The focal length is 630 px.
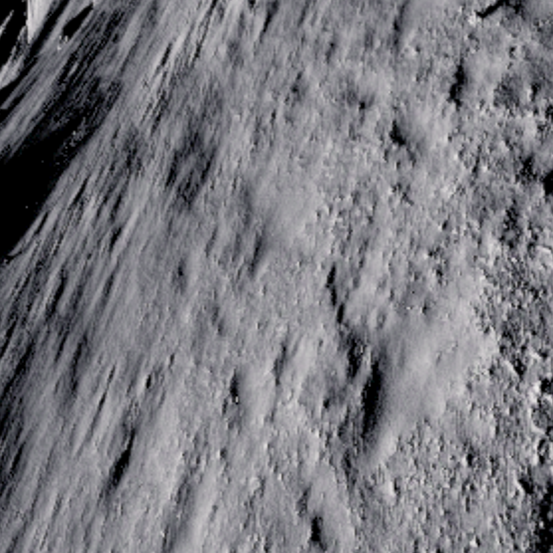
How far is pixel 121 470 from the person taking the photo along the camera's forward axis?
10.9 meters

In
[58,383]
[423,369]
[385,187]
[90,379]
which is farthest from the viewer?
[58,383]

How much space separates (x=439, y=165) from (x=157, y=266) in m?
7.79

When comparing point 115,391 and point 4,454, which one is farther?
point 4,454

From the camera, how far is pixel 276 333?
873cm

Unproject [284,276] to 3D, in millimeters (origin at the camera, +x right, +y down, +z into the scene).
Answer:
(128, -36, 9180)

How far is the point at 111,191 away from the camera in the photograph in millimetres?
19205

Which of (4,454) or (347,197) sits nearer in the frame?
(347,197)

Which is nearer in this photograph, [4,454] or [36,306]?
[4,454]

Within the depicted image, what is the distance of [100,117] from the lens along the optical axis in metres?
25.8

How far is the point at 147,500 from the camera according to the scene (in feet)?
32.2

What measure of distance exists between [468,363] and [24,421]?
43.0ft

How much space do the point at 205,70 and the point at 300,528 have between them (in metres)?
13.4

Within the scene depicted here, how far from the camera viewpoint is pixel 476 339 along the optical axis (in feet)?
19.2

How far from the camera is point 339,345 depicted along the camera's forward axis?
7494 millimetres

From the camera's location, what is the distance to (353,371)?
7113mm

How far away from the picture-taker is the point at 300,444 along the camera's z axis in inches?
291

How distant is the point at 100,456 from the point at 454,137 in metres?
8.47

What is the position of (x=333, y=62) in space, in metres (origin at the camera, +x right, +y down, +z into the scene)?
(1.01, -3.75, 10.67)

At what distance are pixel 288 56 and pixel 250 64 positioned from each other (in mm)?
1934

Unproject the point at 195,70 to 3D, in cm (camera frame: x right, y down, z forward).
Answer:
(-234, -602, 1798)

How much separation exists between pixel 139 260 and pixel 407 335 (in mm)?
9222

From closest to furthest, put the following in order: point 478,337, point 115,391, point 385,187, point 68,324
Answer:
point 478,337, point 385,187, point 115,391, point 68,324
